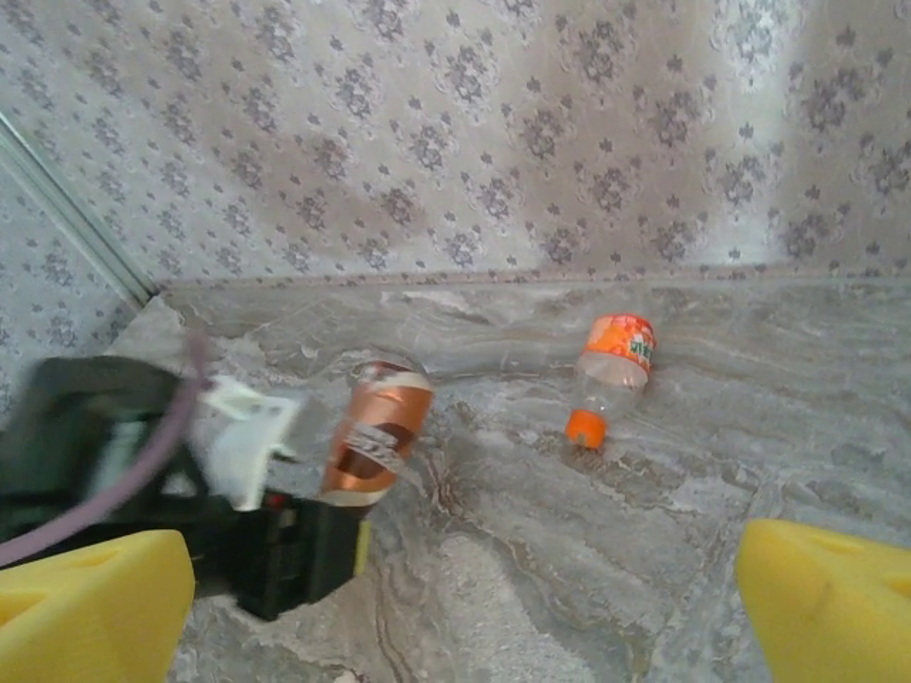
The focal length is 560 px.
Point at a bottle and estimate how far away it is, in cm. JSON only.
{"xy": [615, 362], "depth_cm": 45.4}
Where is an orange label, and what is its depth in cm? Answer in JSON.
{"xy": [621, 335], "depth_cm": 46.5}
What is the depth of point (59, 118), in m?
0.666
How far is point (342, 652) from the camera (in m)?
0.398
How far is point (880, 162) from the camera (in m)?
0.454
